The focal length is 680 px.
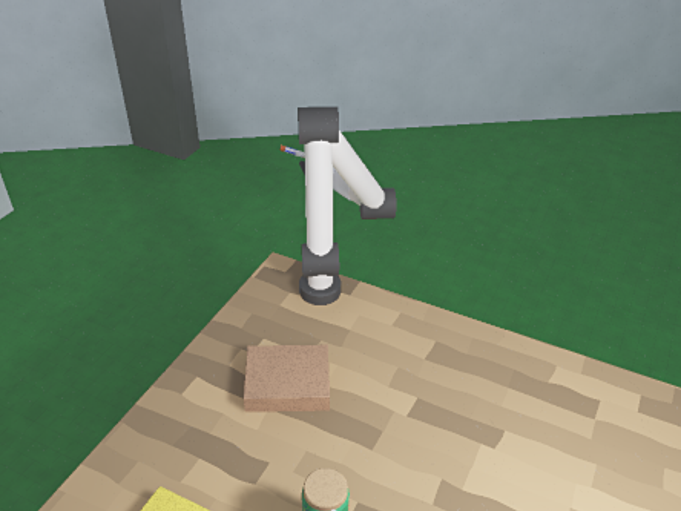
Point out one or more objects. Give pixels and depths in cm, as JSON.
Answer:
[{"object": "jar", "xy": [325, 510], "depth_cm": 99.2}]

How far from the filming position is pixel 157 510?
3.596 feet

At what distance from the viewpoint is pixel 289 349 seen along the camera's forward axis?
1.368 m

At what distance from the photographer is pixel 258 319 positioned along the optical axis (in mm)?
1491

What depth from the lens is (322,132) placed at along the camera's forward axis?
1.351 metres

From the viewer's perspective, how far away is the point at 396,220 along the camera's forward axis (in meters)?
2.873

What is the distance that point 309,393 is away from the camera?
1280 mm

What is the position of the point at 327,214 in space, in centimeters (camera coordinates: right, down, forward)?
(-2.7, -8.6, 143.5)

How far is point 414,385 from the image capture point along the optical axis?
135.4 centimetres

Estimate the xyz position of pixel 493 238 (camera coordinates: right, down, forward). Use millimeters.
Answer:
(623, -68, 2788)

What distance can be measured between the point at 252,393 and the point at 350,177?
0.518 m

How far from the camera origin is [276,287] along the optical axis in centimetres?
157.5
